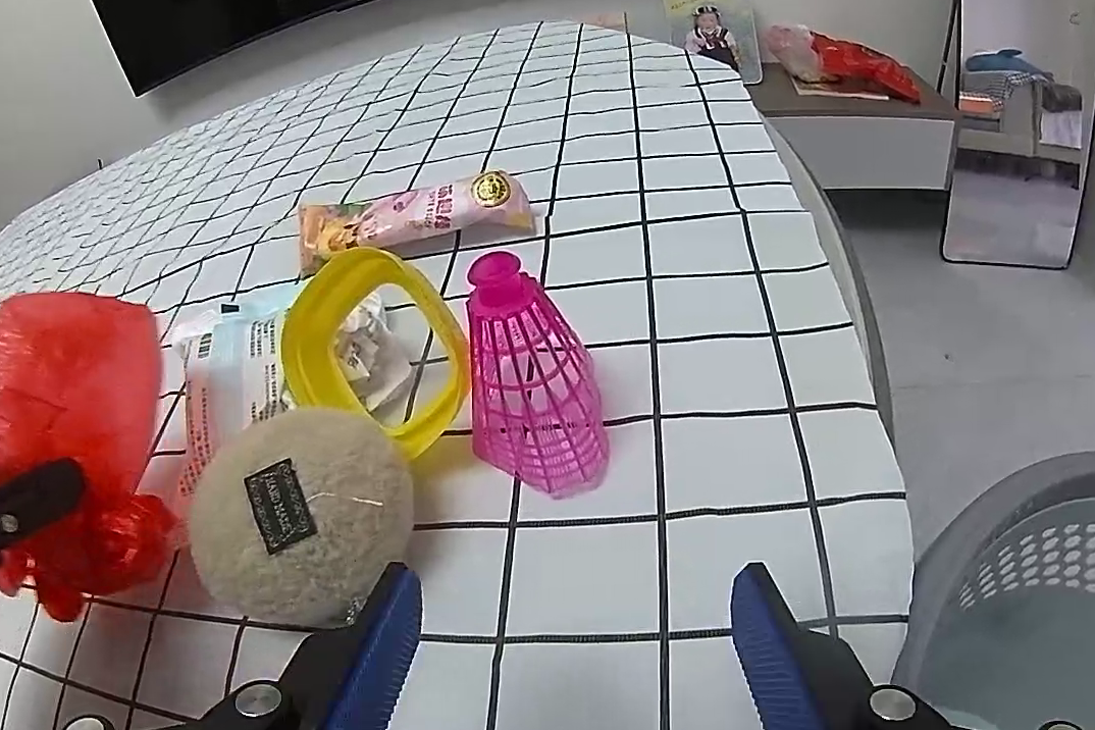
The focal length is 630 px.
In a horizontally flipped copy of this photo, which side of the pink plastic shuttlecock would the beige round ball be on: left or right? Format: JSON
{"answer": "right"}
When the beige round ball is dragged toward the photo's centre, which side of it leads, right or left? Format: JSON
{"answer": "right"}
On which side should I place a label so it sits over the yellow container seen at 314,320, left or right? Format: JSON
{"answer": "left"}
